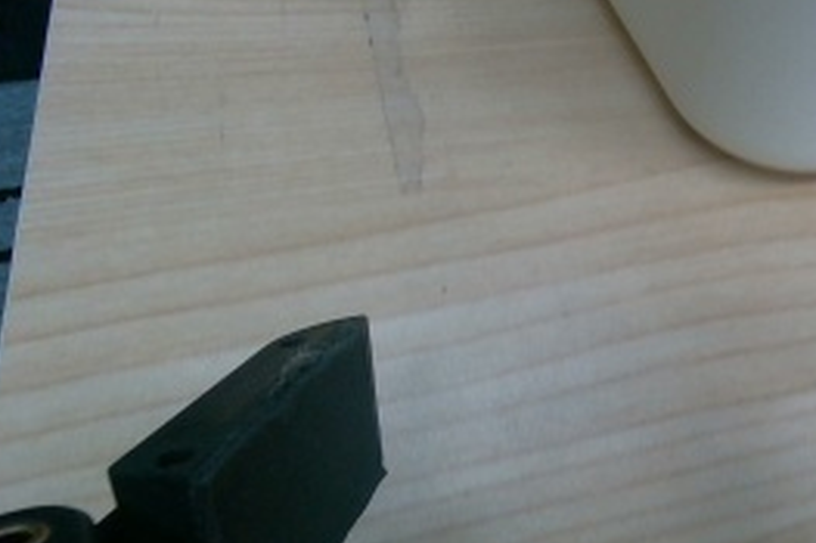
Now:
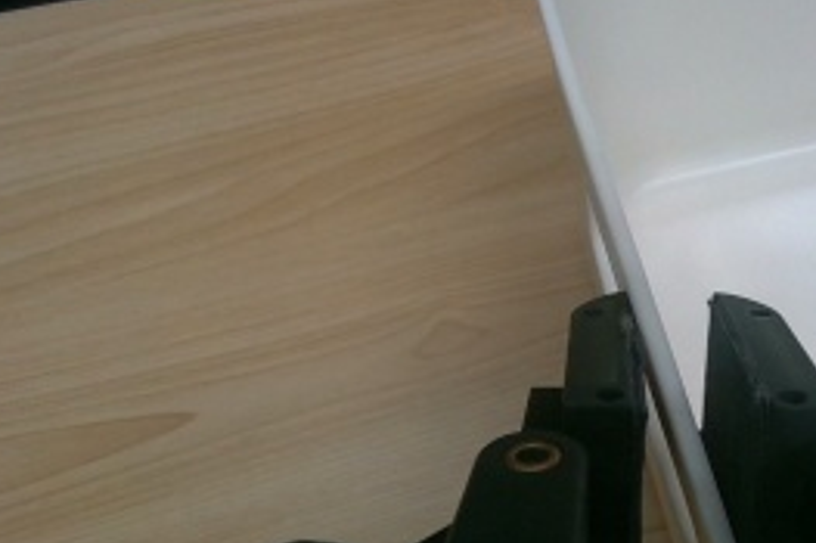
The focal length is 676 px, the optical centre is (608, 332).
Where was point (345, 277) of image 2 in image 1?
out of view
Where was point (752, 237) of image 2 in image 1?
out of view
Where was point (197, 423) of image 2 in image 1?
out of view
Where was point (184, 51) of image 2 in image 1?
out of view
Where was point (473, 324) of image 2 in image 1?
out of view
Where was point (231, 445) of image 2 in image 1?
out of view
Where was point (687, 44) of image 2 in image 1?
out of view
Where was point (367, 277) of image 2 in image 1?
out of view
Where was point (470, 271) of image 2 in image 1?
out of view
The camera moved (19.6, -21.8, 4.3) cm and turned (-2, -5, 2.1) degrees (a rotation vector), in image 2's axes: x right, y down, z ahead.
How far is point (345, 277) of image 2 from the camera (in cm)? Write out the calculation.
Match in image 1: out of view, so can't triangulate
Estimated depth: about 20.7 cm
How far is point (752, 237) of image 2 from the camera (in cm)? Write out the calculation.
Match in image 1: out of view, so can't triangulate
Estimated depth: about 20.6 cm
